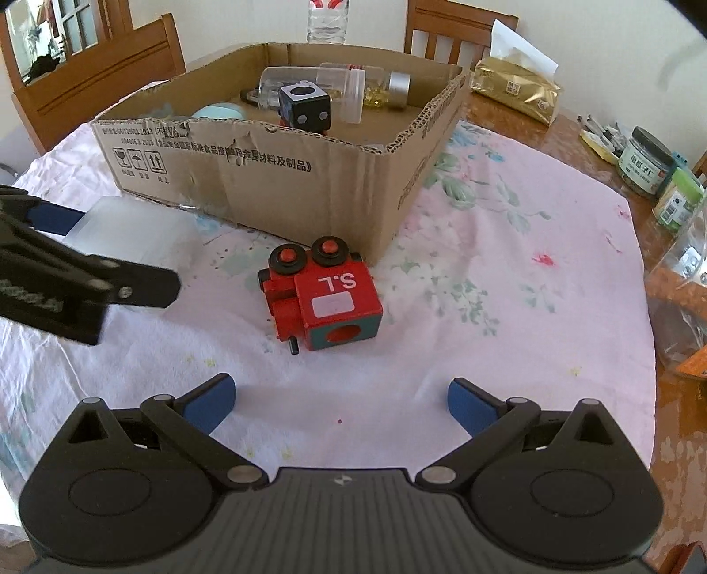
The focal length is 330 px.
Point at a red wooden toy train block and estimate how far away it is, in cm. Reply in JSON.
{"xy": [320, 292], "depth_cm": 14.6}
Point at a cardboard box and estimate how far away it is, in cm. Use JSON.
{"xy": [298, 186], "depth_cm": 15.2}
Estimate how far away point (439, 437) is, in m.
0.136
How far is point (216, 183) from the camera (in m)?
0.175
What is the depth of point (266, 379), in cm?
15.0
